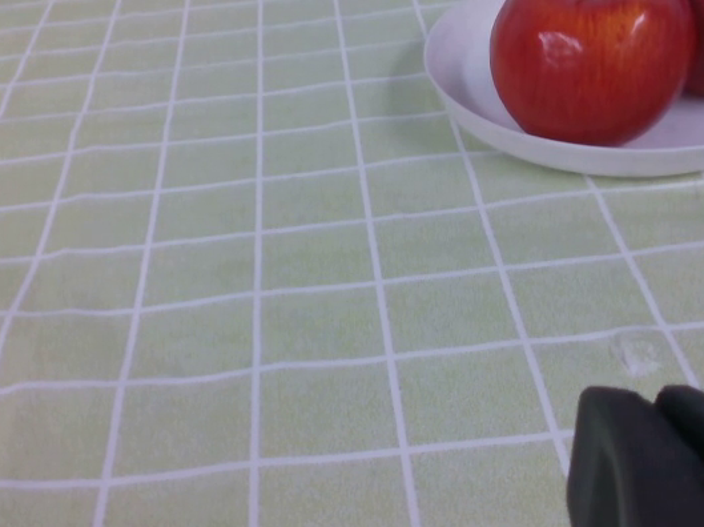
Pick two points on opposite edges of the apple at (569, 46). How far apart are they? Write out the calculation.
True size ≈ 8.0 cm
Edges: (490, 46), (695, 46)
Size in pixels = 695 - 490 = 205 px
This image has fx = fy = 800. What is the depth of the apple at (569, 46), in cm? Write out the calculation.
Depth = focal length · true size / size in pixels = 800 · 8.0 / 205 = 31.2 cm
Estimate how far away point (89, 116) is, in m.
0.44
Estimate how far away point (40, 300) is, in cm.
33.4
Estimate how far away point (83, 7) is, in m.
0.55
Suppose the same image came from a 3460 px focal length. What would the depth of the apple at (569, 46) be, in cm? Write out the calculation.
Depth = focal length · true size / size in pixels = 3460 · 8.0 / 205 = 135.0 cm
